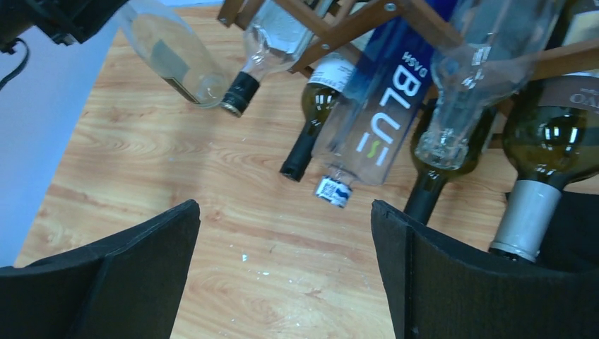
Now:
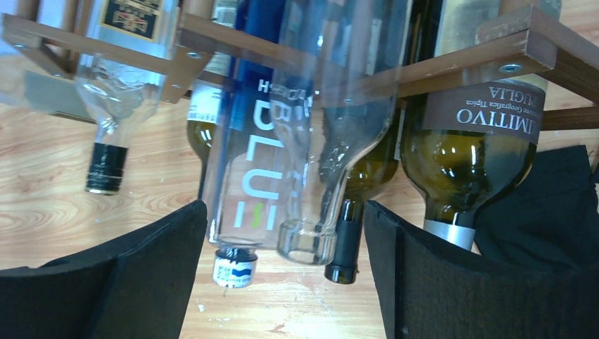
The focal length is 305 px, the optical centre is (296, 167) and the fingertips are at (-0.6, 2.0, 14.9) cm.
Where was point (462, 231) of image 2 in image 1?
[552, 192]
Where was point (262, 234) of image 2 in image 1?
[371, 166]
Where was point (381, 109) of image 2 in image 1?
[517, 79]
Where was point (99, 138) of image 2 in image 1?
[245, 68]
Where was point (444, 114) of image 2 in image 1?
[560, 95]
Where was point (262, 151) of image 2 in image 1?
[391, 103]
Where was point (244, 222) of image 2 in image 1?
[363, 149]
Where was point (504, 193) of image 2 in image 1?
[588, 172]
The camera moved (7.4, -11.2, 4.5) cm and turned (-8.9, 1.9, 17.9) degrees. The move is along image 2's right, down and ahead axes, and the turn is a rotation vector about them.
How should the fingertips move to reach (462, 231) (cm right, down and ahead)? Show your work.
In image 1: (552, 192)
Lens distortion: small
Without the rotation = (552, 192) rotated by (8.9, -1.9, -17.9) degrees = (528, 67)
Disparity in y = 67 - 231 = -164 px
Pixels from centre = 67 - 167 = -100 px
Depth = (focal length * move down - pixels from centre * move ahead) / disparity = (305 * (-11.2) - (-100) * 4.5) / (-164) = (-3416 - (-450)) / (-164) = -2966 / (-164) = 18.1 cm
Right of the camera = (x - centre x) * depth / focal length = (462 - 296) * 18.1 / 305 = 9.9 cm
Down from the camera = (y - centre y) * depth / focal length = (231 - 167) * 18.1 / 305 = 3.8 cm
From the fingertips = (right, down, depth) - fingertips = (9.9, 3.8, 18.1) - (-0.6, 2.0, 14.9) = (10.5, 1.8, 3.2) cm
Would closing now pinch that exact spot? no
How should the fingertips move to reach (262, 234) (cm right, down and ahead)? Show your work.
In image 1: (371, 166)
Lens distortion: small
Without the rotation = (371, 166) rotated by (8.9, -1.9, -17.9) degrees = (350, 97)
Disparity in y = 97 - 234 = -137 px
Pixels from centre = 97 - 167 = -70 px
Depth = (focal length * move down - pixels from centre * move ahead) / disparity = (305 * (-11.2) - (-70) * 4.5) / (-137) = (-3416 - (-315)) / (-137) = -3101 / (-137) = 22.6 cm
Right of the camera = (x - centre x) * depth / focal length = (262 - 296) * 22.6 / 305 = -2.5 cm
Down from the camera = (y - centre y) * depth / focal length = (234 - 167) * 22.6 / 305 = 5.0 cm
From the fingertips = (right, down, depth) - fingertips = (-2.5, 5.0, 22.6) - (-0.6, 2.0, 14.9) = (-1.9, 3.0, 7.7) cm
Would closing now pinch that exact spot? no
